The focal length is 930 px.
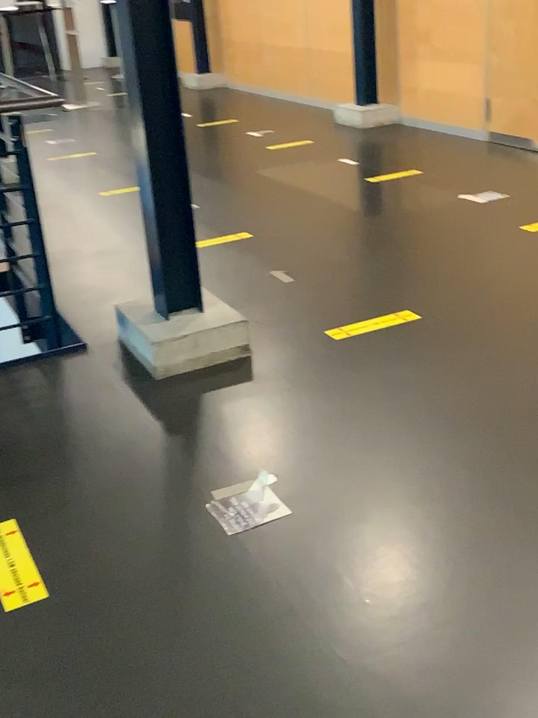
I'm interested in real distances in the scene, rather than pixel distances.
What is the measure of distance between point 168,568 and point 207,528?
0.62 ft

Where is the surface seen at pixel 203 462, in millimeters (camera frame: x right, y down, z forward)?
(-196, 311, 2849)

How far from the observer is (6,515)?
2.64 meters

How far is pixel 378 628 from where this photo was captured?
2092 millimetres

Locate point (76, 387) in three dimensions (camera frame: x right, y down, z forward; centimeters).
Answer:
(-70, 10, 342)

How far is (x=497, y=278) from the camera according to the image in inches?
162

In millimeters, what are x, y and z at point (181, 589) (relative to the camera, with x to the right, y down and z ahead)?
(-208, 550, 2283)

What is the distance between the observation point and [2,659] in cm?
211

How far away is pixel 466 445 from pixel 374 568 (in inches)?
25.8

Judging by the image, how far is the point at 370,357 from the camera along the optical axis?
3.45 m

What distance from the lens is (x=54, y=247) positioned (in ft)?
16.4

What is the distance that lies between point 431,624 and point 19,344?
218 cm

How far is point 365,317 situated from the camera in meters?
3.77

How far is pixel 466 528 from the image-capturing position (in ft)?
7.89

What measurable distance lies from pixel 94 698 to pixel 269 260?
2895 millimetres

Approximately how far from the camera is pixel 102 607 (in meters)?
2.24
